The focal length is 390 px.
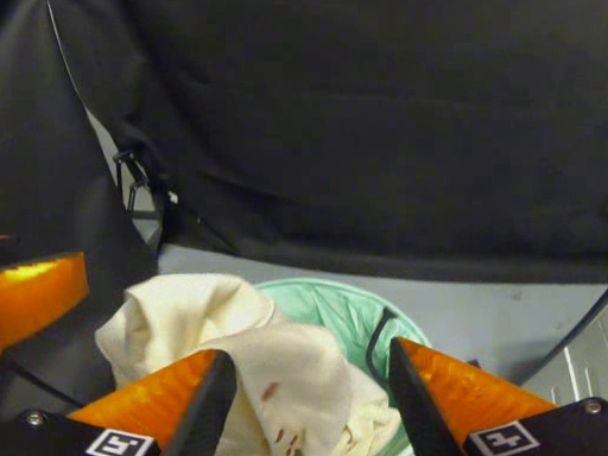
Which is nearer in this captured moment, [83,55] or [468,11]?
[468,11]

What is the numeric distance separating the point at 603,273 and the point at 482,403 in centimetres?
134.1

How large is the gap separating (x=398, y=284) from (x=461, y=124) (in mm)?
576

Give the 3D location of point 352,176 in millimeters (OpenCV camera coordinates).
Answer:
(121, -145, 938)

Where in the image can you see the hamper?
[361, 315]

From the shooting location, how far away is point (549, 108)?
27.46 inches

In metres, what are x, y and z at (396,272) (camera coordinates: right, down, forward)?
(0.281, 0.160, 1.139)

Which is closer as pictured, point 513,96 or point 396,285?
point 513,96

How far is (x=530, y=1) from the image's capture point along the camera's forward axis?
0.527 metres

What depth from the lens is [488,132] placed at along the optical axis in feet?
2.541

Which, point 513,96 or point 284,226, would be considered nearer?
point 513,96

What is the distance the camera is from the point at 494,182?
0.878m

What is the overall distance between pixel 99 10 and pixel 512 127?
1008 millimetres

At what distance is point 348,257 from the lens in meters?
1.146

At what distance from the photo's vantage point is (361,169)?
916 mm

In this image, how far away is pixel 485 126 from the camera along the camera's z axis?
0.765 m

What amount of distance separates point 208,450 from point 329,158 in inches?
33.55

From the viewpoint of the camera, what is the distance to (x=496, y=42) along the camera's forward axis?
0.611 metres
